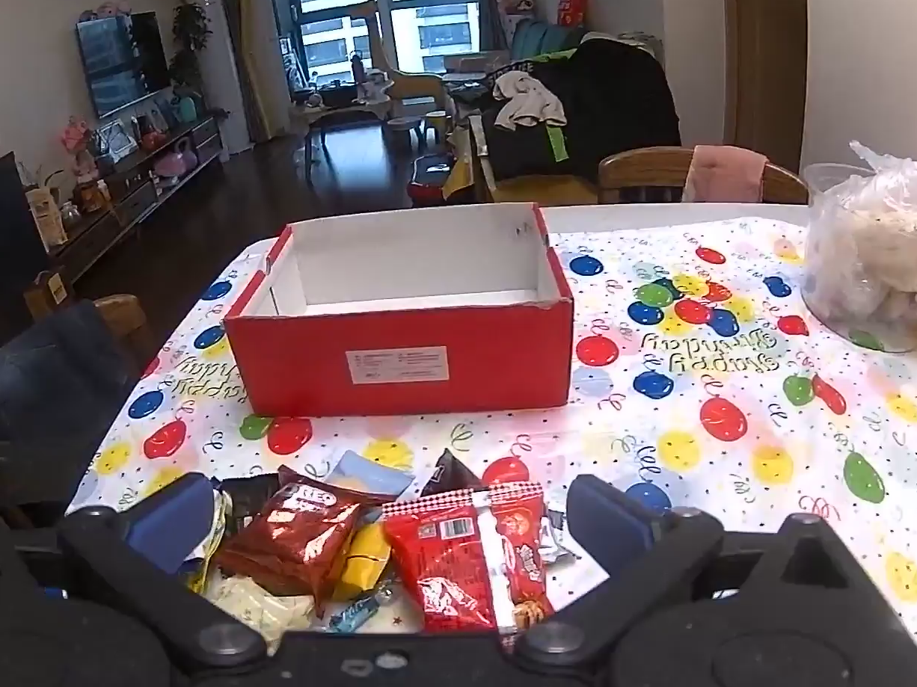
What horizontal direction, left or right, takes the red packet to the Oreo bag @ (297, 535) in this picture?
left
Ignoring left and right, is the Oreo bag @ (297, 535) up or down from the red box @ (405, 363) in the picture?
down
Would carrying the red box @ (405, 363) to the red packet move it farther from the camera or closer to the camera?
closer
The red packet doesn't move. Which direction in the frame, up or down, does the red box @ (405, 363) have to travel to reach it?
down
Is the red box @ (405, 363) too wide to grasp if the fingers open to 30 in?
no
